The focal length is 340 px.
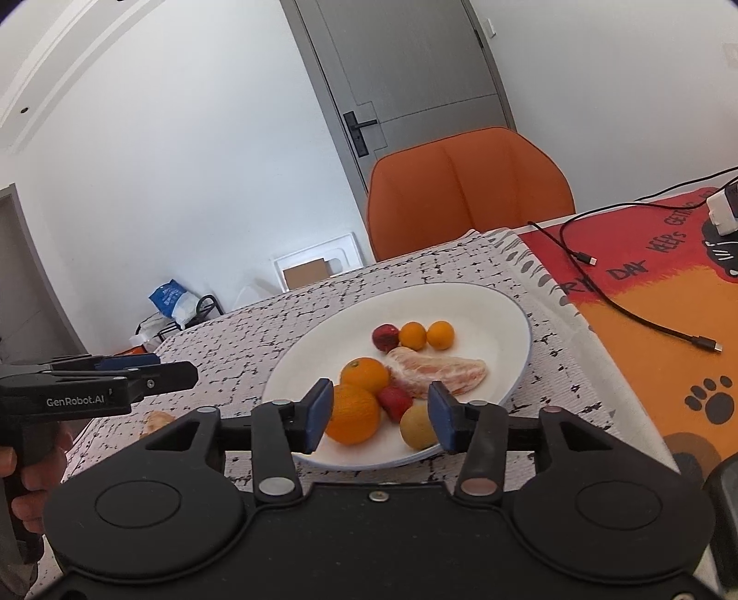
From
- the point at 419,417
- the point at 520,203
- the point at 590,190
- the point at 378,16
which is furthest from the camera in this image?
the point at 378,16

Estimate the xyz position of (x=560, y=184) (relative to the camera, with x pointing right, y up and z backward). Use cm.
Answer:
(40.2, 26.7, -65.4)

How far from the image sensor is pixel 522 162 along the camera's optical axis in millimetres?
691

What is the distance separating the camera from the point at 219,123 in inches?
59.01

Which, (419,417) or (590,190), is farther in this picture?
(590,190)

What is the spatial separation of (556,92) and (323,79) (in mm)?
1068

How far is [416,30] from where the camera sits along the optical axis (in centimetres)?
126.7

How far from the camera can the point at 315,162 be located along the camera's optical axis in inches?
62.68

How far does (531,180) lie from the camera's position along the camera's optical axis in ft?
2.25

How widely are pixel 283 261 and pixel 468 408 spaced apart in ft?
5.96

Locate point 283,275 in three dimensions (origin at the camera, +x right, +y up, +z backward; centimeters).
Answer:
(-51.1, 16.0, -180.8)

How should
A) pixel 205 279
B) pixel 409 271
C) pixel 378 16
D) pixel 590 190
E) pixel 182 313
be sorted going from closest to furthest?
pixel 409 271 → pixel 590 190 → pixel 378 16 → pixel 182 313 → pixel 205 279

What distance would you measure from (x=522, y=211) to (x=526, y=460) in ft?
2.22

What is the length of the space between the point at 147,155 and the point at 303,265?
3.932 feet

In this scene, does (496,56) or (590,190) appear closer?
(590,190)

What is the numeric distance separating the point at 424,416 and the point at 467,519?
149 mm

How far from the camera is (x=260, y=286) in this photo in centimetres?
183.7

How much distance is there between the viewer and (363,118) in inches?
58.45

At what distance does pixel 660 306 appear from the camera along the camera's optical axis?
23.0 cm

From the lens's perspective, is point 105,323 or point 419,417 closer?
point 419,417

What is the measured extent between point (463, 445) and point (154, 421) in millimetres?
326

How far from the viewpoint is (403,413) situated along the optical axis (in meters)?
0.21

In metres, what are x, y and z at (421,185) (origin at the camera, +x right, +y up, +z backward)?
(0.095, 0.267, -0.738)
